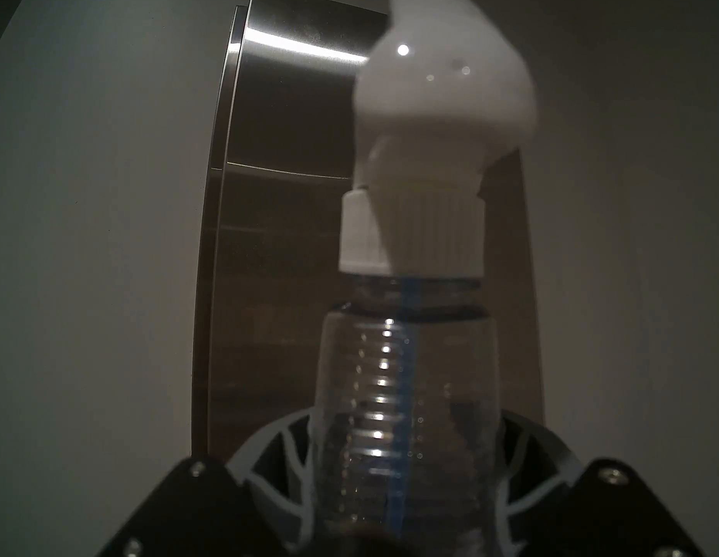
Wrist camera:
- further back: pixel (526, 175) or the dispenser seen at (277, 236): Pixel (526, 175)
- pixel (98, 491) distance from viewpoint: 28.2 centimetres
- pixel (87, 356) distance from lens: 30.4 centimetres
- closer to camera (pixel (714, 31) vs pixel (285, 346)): Pixel (285, 346)
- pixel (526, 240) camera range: 38.4 centimetres
